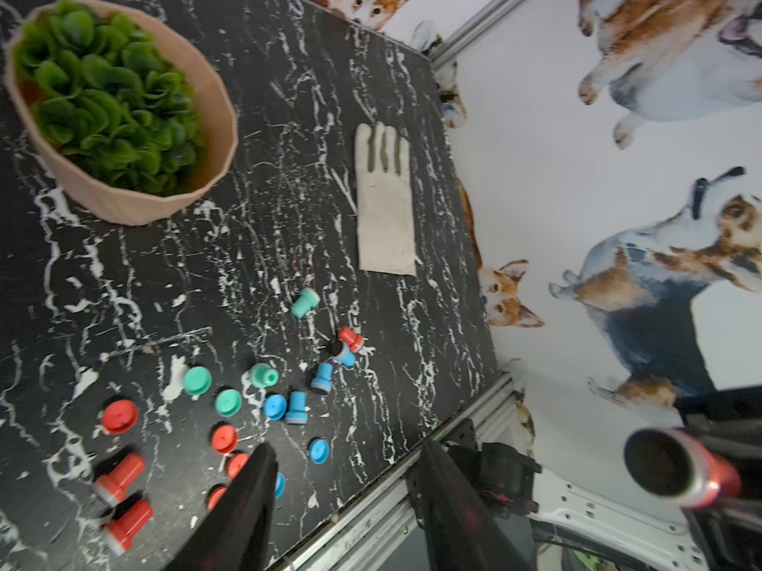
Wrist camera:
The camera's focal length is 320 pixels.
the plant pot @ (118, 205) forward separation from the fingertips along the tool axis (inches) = 6.5
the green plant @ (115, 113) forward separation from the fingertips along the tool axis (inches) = 6.7
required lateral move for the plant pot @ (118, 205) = left
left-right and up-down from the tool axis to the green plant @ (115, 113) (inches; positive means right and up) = (-6.1, 3.3)
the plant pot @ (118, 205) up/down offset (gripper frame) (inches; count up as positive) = 1.1
